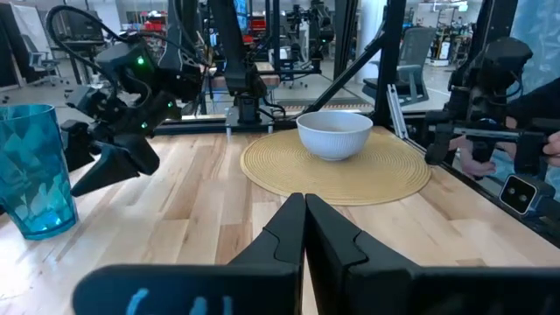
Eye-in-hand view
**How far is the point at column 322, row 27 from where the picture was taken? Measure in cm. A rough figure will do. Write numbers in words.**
one hundred fifty-nine centimetres

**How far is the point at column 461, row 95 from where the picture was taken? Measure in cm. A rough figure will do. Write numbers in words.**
forty-seven centimetres

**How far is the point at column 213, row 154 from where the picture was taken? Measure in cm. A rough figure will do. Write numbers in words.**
sixty-three centimetres

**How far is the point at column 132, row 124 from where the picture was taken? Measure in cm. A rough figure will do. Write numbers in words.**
forty-two centimetres

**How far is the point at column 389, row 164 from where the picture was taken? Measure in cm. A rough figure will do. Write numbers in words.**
fifty-six centimetres

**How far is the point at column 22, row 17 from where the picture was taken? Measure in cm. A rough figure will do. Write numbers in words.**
four hundred one centimetres

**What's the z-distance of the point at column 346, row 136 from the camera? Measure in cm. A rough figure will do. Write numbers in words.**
fifty-two centimetres

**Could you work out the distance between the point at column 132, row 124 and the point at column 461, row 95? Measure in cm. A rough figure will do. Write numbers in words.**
fifty-three centimetres

